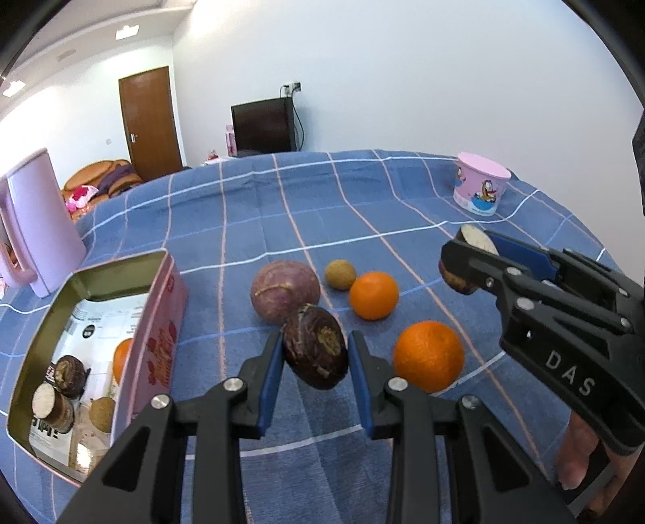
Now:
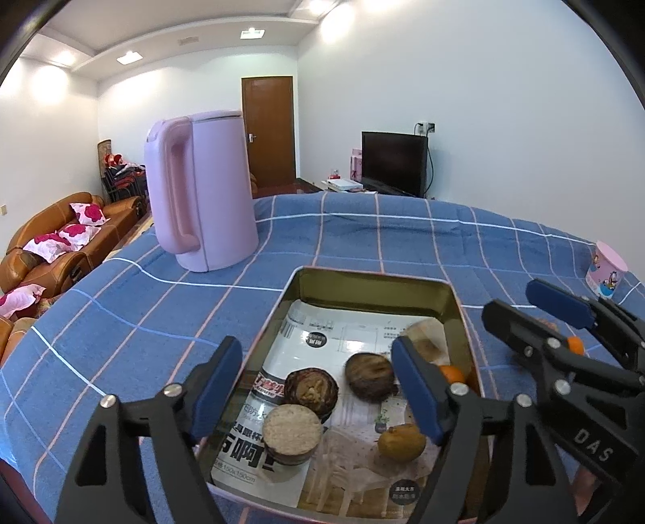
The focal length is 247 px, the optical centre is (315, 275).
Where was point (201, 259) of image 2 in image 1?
[42, 285]
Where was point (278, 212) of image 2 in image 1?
[98, 221]
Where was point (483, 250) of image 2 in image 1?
[285, 195]
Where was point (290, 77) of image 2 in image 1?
[166, 68]
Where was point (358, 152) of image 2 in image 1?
[231, 127]
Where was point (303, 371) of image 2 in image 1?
[60, 359]
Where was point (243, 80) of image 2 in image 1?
[120, 81]
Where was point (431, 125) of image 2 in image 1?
[297, 84]
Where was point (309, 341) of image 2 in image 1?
[84, 333]
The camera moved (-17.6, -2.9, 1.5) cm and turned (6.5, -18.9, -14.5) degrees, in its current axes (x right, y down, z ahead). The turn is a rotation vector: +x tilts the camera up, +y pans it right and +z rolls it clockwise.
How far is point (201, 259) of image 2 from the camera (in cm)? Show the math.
Same point in image 1: (42, 285)
Lens distortion: too large to triangulate
Estimated depth ~ 30.8 cm
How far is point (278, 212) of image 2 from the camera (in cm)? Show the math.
Same point in image 1: (98, 221)
Lens distortion: too large to triangulate
Estimated depth ~ 41.1 cm
